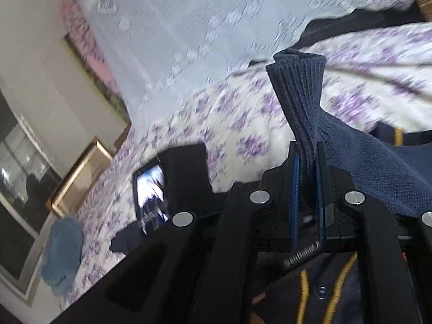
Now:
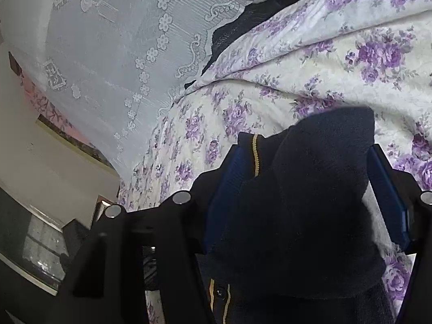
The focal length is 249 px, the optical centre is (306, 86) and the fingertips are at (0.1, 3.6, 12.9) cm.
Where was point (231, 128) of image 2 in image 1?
[344, 116]
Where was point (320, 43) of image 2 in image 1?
out of view
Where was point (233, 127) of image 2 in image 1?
[347, 115]
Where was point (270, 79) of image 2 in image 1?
[414, 81]
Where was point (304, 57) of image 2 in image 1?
out of view
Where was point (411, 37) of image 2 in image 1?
out of view
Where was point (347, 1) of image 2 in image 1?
out of view
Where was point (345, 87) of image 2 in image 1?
out of view
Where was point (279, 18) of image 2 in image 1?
[410, 31]
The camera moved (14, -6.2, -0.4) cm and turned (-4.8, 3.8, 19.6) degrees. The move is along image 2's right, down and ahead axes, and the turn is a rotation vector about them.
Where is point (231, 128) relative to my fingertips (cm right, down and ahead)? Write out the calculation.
Same point in image 1: (344, 116)
Lens distortion: small
With the camera's turn undone = (344, 116) rotated by (4.8, -3.8, -19.6) degrees = (332, 84)
Parallax in x = 332 - 231 = 101 px
Pixels from centre = 332 - 306 = 26 px
Depth = (focal length * move right - pixels from centre * move ahead) / parallax = (249 * 14 - 26 * (-0.4)) / 101 = (3486 - (-10.4)) / 101 = 3496.4 / 101 = 34.6 cm
Right of the camera ≈ -10.8 cm
Down from the camera ≈ 6.1 cm
From the fingertips = (right, down, depth) - fingertips = (-10.8, 6.1, 34.6) - (0.1, 3.6, 12.9) = (-10.9, 2.5, 21.7) cm
Between the fingers? no
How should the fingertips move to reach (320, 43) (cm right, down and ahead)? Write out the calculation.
Same point in image 1: out of view, so can't triangulate
Depth ≈ 25.5 cm
Right of the camera = (x - centre x) * depth / focal length = (320 - 306) * 25.5 / 249 = 1.4 cm
Down from the camera = (y - centre y) * depth / focal length = (43 - 86) * 25.5 / 249 = -4.4 cm
From the fingertips = (right, down, depth) - fingertips = (1.4, -4.4, 25.5) - (0.1, 3.6, 12.9) = (1.3, -8.0, 12.6) cm
Between the fingers? no
